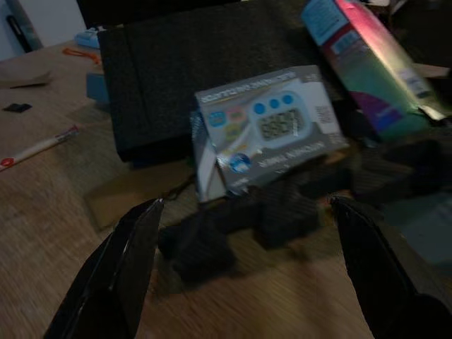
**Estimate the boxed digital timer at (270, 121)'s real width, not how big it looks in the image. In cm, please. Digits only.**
7

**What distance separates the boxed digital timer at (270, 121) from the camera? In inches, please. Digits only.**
6

